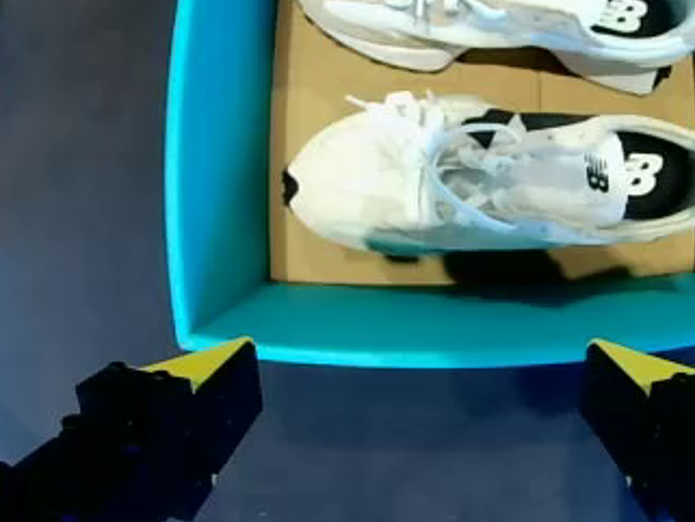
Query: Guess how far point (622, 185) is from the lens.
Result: Point (622, 185) sits about 20.9 centimeters away.
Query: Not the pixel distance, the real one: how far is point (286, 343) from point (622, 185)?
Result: Straight line: 19.4 centimeters.
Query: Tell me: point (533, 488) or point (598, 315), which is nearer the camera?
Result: Point (598, 315) is closer.
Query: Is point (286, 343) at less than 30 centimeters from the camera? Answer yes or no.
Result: Yes.
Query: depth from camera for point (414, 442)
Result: About 37.5 centimeters.
